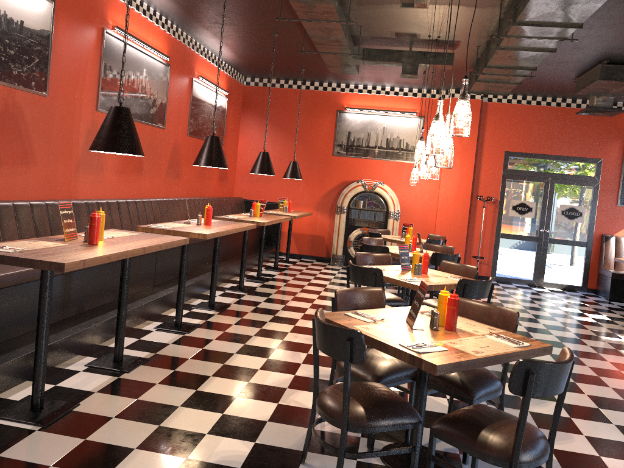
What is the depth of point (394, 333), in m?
2.927
